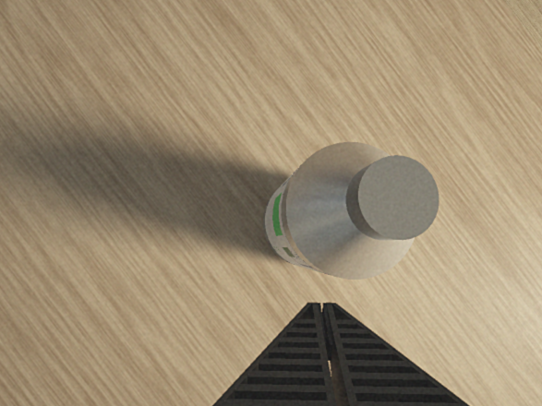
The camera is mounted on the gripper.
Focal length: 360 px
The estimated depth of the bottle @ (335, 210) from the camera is 145 millimetres.
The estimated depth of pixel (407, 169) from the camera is 128 millimetres.
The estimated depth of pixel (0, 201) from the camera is 246 millimetres.
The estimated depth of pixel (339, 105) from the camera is 285 millimetres.
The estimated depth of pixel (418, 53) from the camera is 299 millimetres.
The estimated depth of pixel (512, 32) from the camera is 313 millimetres.
